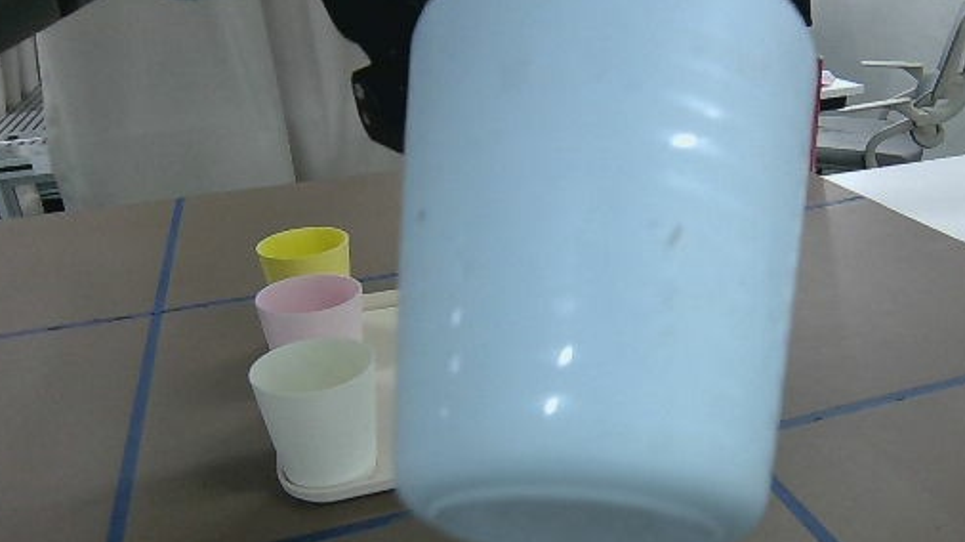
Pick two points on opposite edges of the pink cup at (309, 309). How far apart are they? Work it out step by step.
Physical size: about 7.0 cm
Endpoints: (261, 315), (361, 303)
Size in pixels = sqrt((361 - 261)^2 + (315 - 303)^2) = 101 px
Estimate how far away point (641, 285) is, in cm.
14.2
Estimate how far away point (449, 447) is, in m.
0.143
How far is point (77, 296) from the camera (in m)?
0.888
